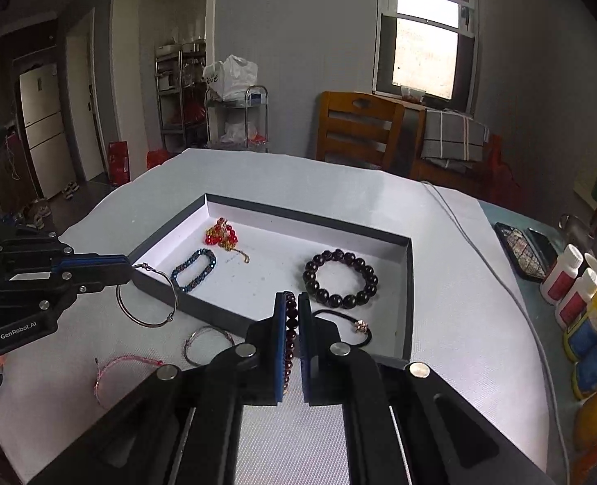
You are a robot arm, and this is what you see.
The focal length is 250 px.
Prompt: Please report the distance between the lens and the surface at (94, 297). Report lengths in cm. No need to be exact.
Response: Approx. 23 cm

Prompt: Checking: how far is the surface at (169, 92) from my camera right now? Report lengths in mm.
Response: Approx. 1898 mm

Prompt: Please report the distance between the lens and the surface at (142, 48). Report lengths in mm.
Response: Approx. 1489 mm

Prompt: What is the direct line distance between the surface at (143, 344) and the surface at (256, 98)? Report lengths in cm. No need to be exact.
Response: Approx. 121 cm

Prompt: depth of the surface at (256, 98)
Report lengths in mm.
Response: Approx. 1090 mm

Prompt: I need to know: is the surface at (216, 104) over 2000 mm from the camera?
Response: No

